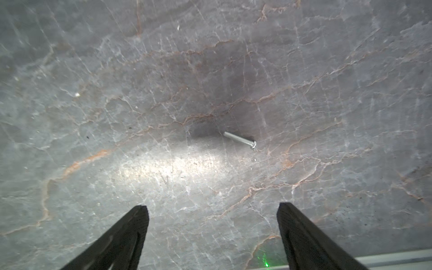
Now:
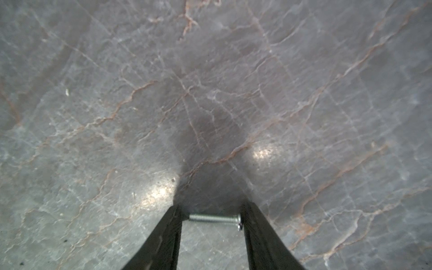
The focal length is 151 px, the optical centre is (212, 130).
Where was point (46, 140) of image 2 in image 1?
[151, 52]
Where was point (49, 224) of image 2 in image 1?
[124, 111]
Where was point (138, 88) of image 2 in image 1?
[221, 41]
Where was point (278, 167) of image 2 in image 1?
[283, 117]
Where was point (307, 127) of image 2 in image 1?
[304, 97]
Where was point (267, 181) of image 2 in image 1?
[274, 124]
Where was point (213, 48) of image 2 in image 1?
[270, 34]
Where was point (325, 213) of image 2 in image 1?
[300, 156]
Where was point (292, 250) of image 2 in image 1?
[275, 176]
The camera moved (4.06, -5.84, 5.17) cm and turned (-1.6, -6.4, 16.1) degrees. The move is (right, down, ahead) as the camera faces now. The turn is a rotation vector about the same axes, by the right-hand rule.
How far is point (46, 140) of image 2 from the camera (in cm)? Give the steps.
In image 1: (151, 52)
Lens distortion: small, but non-square pixels can throw off triangulation
Estimated depth ≈ 8.8 cm
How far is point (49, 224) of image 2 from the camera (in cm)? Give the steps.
In image 1: (124, 111)
Lens distortion: small, but non-square pixels can throw off triangulation
Estimated depth ≈ 10.2 cm
